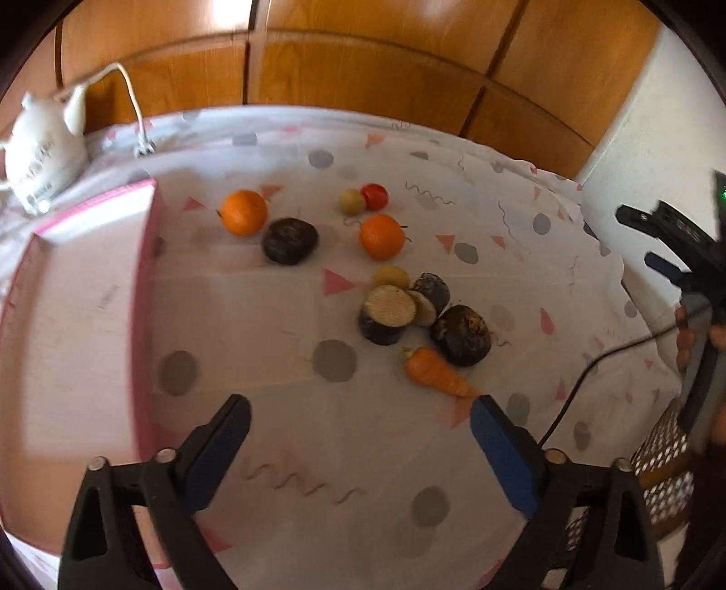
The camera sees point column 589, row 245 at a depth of 31 cm.
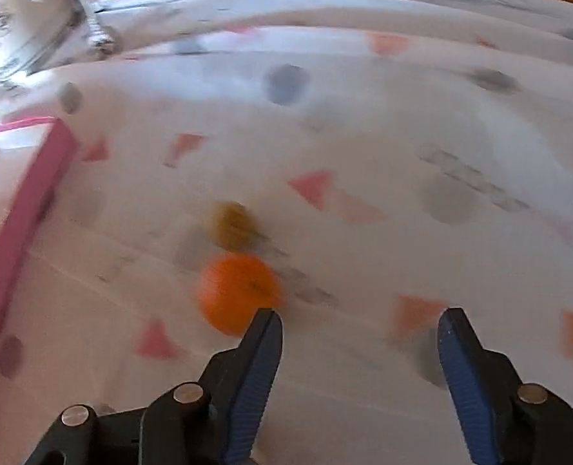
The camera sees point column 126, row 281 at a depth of 23 cm.
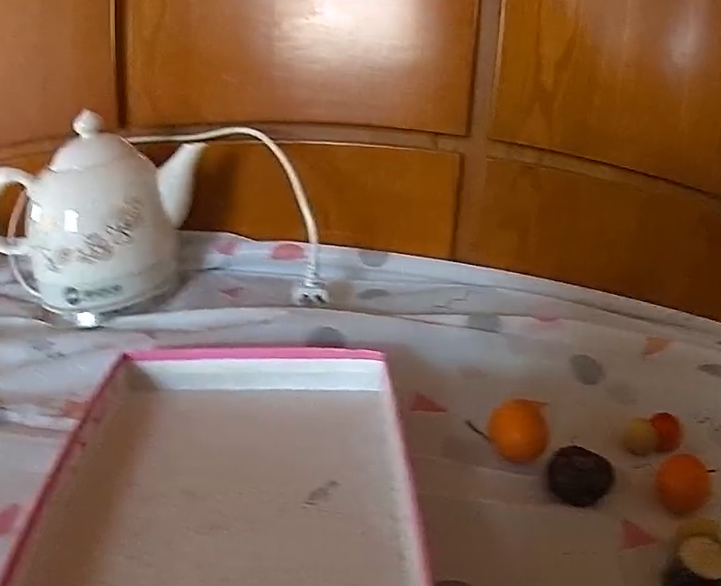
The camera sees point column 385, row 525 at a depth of 27 cm.
